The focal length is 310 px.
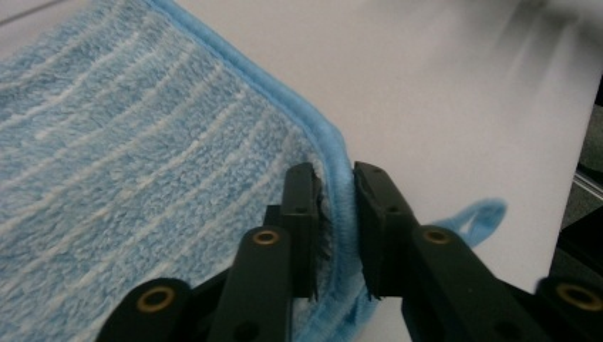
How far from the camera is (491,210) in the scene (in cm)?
14.9

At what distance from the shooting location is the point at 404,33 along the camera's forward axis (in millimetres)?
206

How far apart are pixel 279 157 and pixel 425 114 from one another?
0.098 meters

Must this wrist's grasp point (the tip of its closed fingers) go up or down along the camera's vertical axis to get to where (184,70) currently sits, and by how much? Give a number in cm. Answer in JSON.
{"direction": "up", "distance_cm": 5.1}

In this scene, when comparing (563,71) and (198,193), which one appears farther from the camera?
(563,71)

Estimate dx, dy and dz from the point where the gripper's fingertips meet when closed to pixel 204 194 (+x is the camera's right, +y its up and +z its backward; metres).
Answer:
(-0.046, -0.001, 0.000)

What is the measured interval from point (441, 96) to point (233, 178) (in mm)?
135

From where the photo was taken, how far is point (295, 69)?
0.567ft

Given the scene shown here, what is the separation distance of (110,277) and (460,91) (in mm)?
198

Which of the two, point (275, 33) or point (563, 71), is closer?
point (275, 33)

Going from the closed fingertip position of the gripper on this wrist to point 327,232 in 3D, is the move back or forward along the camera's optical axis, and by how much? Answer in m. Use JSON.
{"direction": "back", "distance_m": 0.020}

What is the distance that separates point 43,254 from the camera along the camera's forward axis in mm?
92

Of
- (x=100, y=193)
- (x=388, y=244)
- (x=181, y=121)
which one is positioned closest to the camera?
(x=388, y=244)

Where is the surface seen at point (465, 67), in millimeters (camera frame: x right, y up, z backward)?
(107, 67, -200)

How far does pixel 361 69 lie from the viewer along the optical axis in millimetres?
182

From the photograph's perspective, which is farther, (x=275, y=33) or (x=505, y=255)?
(x=275, y=33)

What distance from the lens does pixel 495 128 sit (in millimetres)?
178

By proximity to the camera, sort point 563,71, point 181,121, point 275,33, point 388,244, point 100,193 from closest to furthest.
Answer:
point 388,244 → point 100,193 → point 181,121 → point 275,33 → point 563,71

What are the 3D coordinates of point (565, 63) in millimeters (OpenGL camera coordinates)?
(190, 78, -221)

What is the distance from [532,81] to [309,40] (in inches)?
5.98

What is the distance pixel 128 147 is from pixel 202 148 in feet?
0.086

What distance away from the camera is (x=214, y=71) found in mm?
135

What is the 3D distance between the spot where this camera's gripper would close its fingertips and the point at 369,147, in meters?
0.052

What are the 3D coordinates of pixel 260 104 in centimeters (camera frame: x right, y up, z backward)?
(-1.7, 2.8, -13.1)

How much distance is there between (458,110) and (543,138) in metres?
0.054

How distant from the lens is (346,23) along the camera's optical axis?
0.200 metres

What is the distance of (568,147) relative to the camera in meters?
0.181
